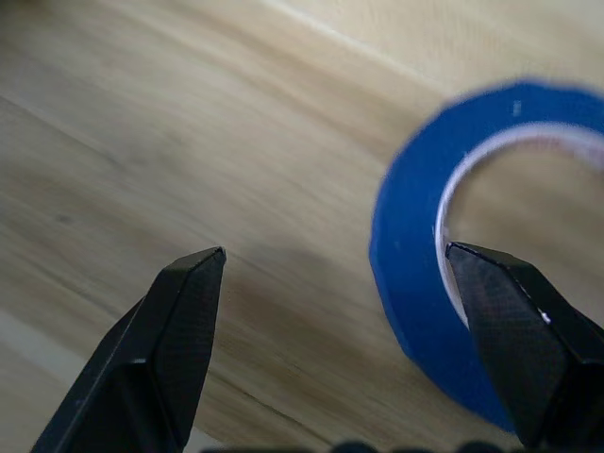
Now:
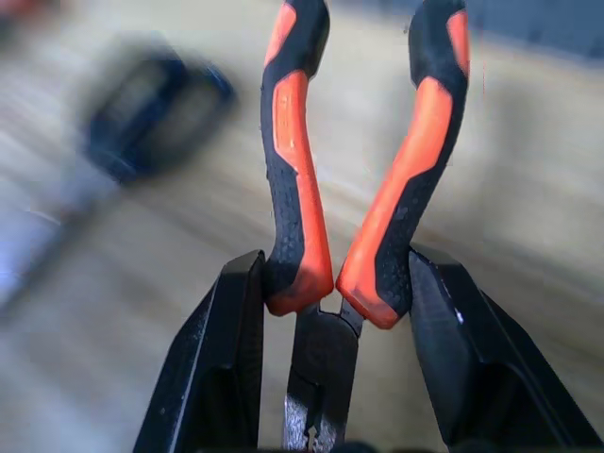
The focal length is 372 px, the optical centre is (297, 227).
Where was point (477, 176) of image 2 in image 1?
out of view
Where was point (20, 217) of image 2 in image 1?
out of view
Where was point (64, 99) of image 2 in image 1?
out of view
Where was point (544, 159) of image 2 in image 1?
out of view
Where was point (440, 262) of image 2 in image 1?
on the gripper
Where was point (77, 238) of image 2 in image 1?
out of view
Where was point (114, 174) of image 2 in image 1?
out of view
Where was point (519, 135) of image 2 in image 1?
out of view
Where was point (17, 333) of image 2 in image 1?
out of view
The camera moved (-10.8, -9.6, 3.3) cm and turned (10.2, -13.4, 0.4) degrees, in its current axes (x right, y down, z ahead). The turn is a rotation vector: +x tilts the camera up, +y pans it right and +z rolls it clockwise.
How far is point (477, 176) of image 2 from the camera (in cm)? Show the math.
In image 1: out of view, so can't triangulate
Estimated depth ≈ 14.4 cm
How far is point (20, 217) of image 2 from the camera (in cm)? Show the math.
In image 1: out of view, so can't triangulate
Estimated depth ≈ 18.0 cm
